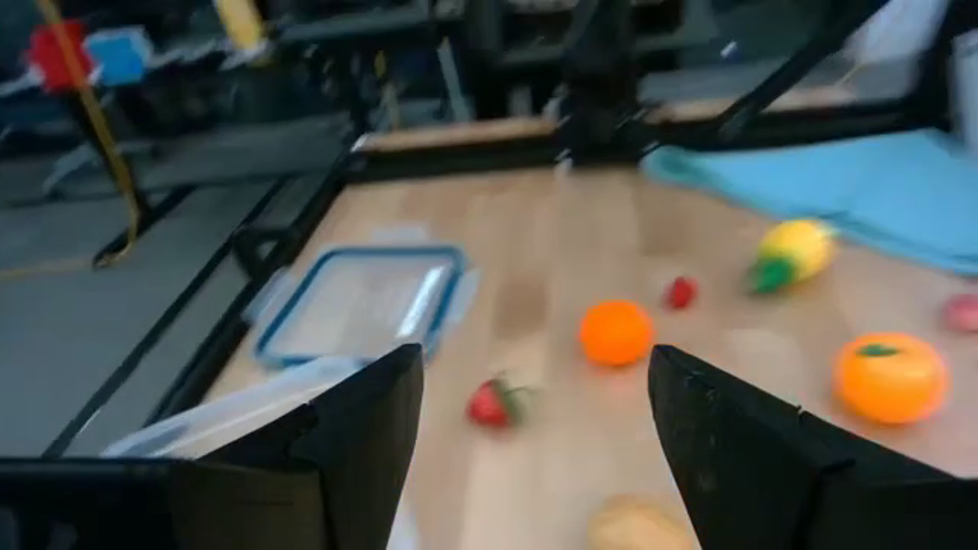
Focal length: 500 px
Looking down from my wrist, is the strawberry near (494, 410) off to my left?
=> Yes.
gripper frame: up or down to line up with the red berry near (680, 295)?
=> Down.
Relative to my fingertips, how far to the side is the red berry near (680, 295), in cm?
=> 14.5 cm to the right.
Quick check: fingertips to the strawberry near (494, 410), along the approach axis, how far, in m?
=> 0.195 m.
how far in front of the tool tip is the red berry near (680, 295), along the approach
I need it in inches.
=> 11.3 in.
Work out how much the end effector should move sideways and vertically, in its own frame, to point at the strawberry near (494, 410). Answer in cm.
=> 1.0 cm to the left; 14.7 cm down.
